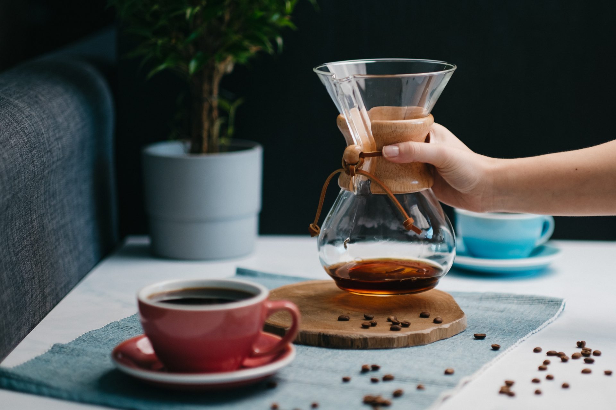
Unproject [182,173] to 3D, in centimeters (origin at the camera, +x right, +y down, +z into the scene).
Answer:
(-23, -6, 119)

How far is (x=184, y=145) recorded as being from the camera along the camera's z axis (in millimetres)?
1331

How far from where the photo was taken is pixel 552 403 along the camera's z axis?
0.64 m

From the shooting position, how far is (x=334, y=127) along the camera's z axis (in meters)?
1.44

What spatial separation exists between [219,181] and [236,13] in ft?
0.99

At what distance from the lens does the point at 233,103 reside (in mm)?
1401

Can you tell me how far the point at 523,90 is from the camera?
4.59 ft

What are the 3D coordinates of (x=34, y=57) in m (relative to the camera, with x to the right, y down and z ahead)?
(-0.66, -0.36, 1.60)

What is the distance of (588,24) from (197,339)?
113cm

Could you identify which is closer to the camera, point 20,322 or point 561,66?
point 20,322

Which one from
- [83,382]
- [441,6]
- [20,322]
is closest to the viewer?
[83,382]

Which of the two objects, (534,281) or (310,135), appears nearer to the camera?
(534,281)

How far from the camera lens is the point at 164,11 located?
3.71ft

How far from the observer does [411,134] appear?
2.72ft

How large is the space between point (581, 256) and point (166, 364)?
935 millimetres

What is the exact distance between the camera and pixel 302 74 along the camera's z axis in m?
1.43

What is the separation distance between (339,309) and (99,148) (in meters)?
0.63

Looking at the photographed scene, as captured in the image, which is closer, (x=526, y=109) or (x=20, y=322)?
(x=20, y=322)

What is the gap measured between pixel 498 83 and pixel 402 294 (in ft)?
2.35

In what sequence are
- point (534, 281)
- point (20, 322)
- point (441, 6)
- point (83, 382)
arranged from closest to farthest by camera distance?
point (83, 382) → point (20, 322) → point (534, 281) → point (441, 6)

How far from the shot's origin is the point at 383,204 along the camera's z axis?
0.84 meters

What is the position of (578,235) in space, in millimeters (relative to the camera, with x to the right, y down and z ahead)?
(595, 67, 1462)

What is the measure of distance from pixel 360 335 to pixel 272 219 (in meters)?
0.77
